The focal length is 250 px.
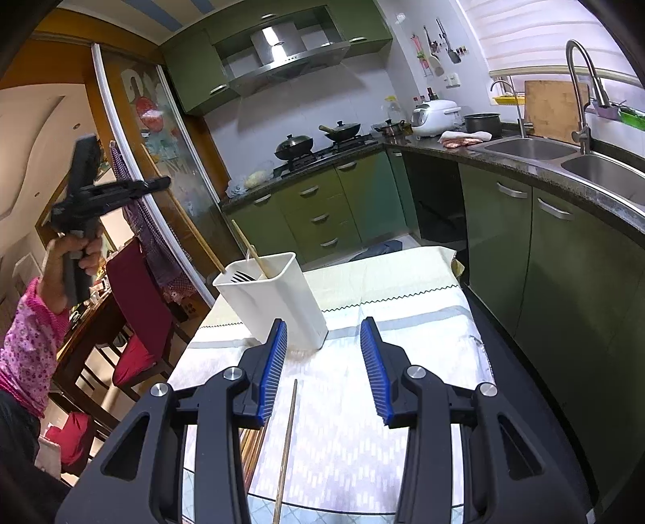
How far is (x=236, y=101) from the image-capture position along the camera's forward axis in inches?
69.29

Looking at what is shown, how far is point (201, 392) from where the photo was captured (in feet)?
0.22

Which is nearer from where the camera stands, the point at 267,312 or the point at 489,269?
the point at 267,312

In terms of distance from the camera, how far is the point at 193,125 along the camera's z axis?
1.59 meters

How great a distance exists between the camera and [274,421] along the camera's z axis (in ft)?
0.97

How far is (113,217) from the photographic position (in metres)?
2.16

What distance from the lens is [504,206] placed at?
25.02 inches

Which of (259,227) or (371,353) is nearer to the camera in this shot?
(371,353)

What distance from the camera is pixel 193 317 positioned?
7.069ft

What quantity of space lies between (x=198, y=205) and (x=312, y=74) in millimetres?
1486

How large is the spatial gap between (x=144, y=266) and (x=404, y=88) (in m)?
2.31

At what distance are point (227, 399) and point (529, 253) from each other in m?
0.85

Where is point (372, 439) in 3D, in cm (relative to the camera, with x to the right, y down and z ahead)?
(6.0, 20.0, 23.4)

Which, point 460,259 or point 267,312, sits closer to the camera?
point 267,312

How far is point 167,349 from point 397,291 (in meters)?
1.31

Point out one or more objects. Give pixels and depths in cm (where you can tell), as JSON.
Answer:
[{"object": "red chair", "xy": [137, 306], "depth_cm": 100.5}, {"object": "fork", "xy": [242, 277]}, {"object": "chopstick", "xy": [182, 213]}, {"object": "table", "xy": [403, 282], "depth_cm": 44.3}, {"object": "holder", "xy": [278, 302], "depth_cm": 33.3}]

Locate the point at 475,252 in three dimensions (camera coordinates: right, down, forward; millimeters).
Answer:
(687, -63, 955)

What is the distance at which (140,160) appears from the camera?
922 mm
